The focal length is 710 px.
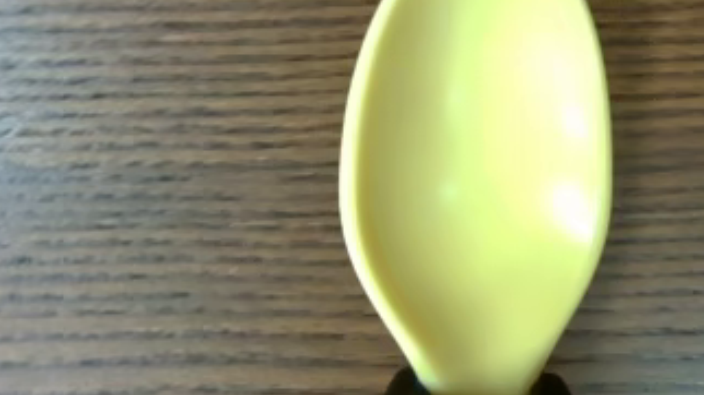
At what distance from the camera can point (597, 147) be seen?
0.277 feet

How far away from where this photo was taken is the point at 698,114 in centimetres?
8.7

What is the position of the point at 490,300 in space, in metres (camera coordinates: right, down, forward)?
(0.017, 0.013, 0.088)

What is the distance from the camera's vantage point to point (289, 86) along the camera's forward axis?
9.4 centimetres

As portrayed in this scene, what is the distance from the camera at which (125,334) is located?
104 mm

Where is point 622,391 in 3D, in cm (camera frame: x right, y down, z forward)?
(3.7, 2.7, 9.6)

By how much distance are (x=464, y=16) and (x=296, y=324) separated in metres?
0.047

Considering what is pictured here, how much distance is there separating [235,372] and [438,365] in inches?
1.21

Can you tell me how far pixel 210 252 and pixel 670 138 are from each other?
0.063 meters

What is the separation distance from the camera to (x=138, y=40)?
0.096m

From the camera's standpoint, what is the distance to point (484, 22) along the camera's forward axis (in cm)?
8.5

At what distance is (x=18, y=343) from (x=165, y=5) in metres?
0.050

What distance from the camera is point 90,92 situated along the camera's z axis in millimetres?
98

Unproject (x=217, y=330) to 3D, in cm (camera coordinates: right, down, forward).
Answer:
(-1.7, 1.8, 10.2)

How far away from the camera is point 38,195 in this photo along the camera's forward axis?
0.102m

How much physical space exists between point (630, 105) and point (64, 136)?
0.244 ft

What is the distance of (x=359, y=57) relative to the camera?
9.2 cm

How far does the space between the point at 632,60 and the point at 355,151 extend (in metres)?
0.038
